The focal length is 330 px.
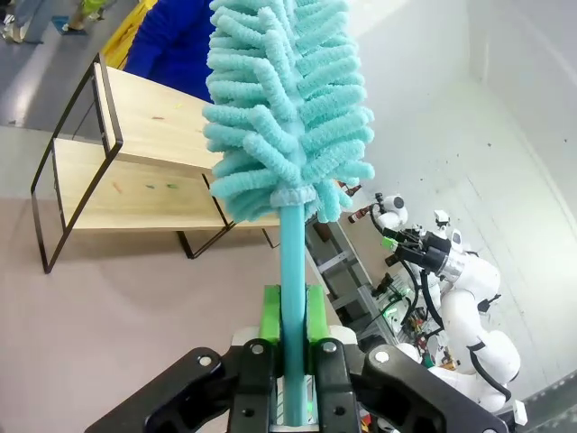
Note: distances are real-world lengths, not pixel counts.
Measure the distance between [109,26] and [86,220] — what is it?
2677mm

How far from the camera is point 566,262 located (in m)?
2.578

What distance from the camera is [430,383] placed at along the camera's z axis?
8.3 cm

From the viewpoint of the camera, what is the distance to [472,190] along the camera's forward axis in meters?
3.174

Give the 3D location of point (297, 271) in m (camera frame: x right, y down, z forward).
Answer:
(0.003, 0.019, 0.123)

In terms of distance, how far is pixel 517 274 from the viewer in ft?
9.509

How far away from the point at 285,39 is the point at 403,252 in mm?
699

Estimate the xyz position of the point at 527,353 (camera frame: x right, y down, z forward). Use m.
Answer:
(2.694, 1.482, 2.776)

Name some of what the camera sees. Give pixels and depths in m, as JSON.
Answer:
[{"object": "fluffy duster", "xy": [283, 108], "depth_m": 0.109}, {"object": "shelves", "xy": [153, 153], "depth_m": 0.426}]

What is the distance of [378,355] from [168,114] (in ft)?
1.705

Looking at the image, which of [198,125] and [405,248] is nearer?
[198,125]

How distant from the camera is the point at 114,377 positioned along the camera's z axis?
1.664ft

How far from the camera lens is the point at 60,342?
0.459 metres

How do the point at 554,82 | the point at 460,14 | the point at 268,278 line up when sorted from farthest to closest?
1. the point at 460,14
2. the point at 554,82
3. the point at 268,278

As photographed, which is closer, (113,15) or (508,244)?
(113,15)

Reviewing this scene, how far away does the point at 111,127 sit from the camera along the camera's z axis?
379 millimetres

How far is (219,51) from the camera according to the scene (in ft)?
0.383

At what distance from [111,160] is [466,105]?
3769mm
